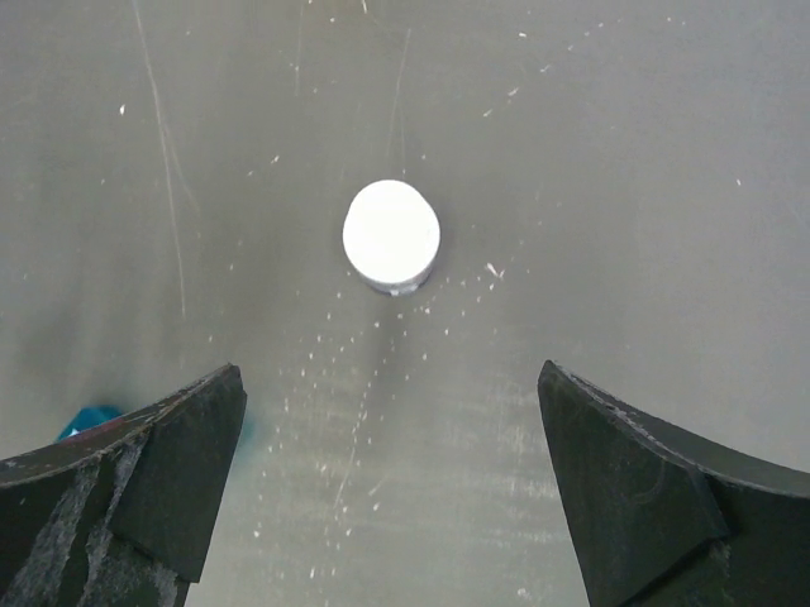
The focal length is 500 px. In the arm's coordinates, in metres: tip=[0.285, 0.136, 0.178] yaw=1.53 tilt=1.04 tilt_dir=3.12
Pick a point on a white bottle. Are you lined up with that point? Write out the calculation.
White bottle: pixel (392, 234)
Going straight down, the gripper lands at: (406, 382)
Error right in the image: about -0.005 m
Error up in the image: about 0.071 m
Image right, in the arm's axes = (cos(yaw), sin(yaw)) = (cos(1.53), sin(1.53)) = (0.041, 0.999)
Image up, in the arm's axes = (-sin(yaw), cos(yaw)) = (-0.999, 0.041)
Move = error right * image right + error up * image up = -0.005 * (0.041, 0.999) + 0.071 * (-0.999, 0.041) = (-0.071, -0.002) m
Target = tip + move = (0.285, 0.136) + (-0.071, -0.002) = (0.214, 0.134) m
Distance to move = sqrt((-0.071)^2 + (-0.002)^2) = 0.071 m
Lined up (within 0.02 m)? 0.071 >= 0.02, so no
